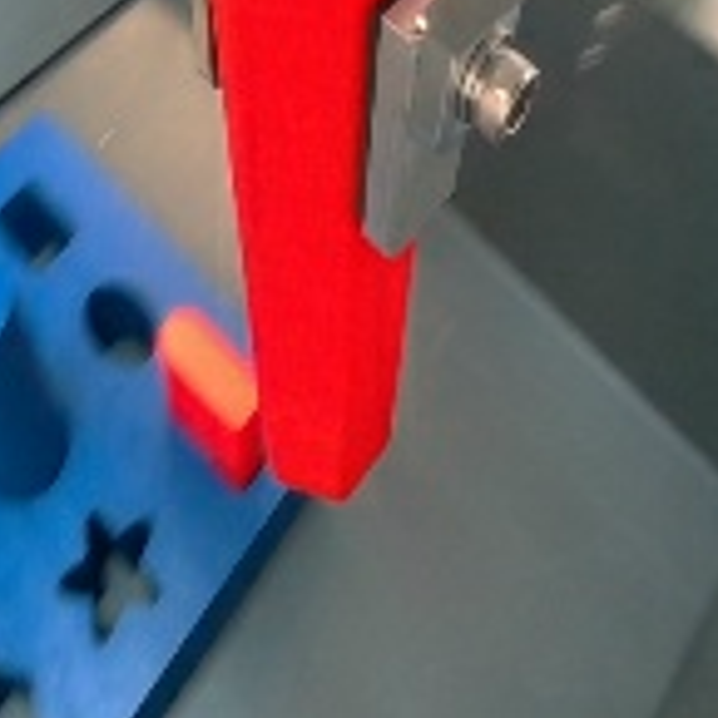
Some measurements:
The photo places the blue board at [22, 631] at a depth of 33.7 centimeters.
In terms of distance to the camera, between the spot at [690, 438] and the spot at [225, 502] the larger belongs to the spot at [690, 438].
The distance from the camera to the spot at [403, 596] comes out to 41.3 centimeters.
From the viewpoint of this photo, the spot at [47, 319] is 39.2 centimeters away.
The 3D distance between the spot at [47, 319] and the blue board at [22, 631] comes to 12.0 centimeters.
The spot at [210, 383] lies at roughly 33.2 centimeters from the camera.
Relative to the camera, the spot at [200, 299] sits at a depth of 40.7 centimeters.
